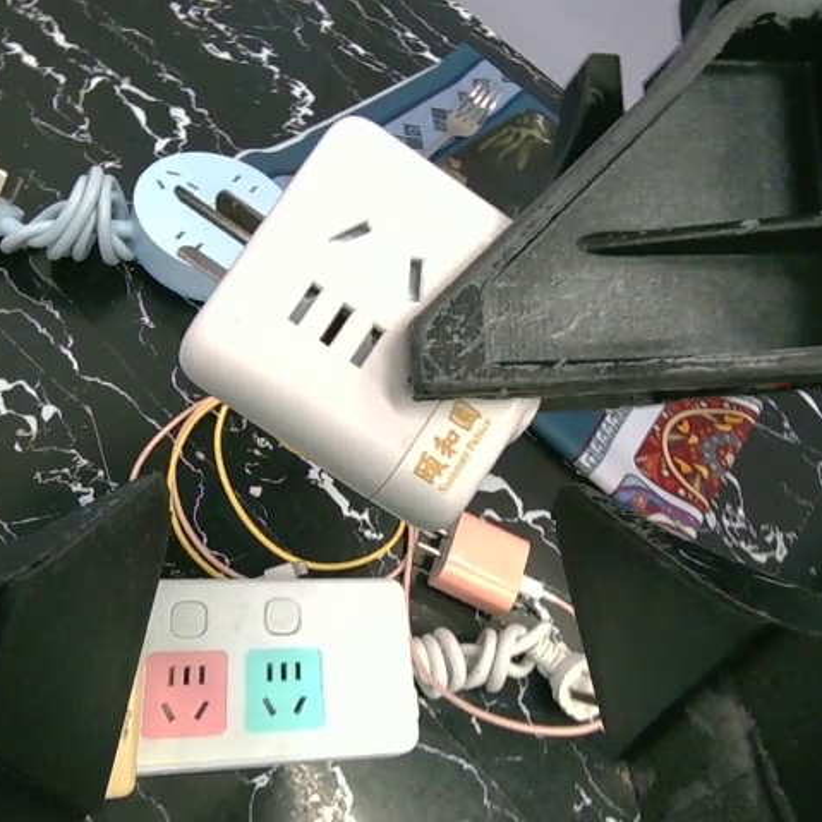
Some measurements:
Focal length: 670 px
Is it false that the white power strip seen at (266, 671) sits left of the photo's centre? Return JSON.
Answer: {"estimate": "no"}
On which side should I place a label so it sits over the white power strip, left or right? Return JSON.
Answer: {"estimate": "left"}
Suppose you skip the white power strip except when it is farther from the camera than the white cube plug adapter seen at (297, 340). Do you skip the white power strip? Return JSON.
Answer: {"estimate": "no"}
